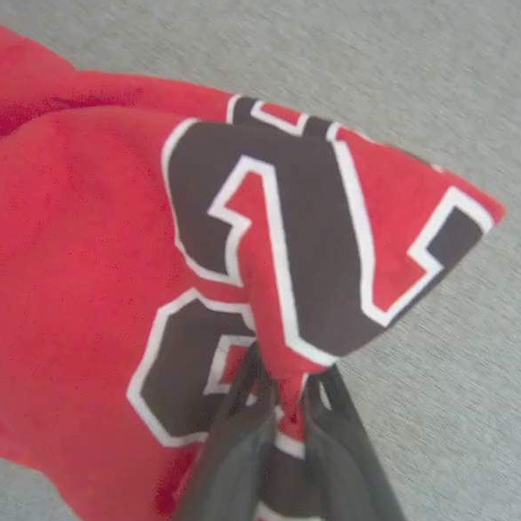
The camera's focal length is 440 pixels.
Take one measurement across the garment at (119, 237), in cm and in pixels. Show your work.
Physical size ≈ 12.7 cm
Edges: (45, 475), (168, 80)
Size in the image = √((168 − 45)² + (475 − 80)²) = 414 px
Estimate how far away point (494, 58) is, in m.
0.208
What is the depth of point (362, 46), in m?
0.195
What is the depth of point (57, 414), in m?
0.120
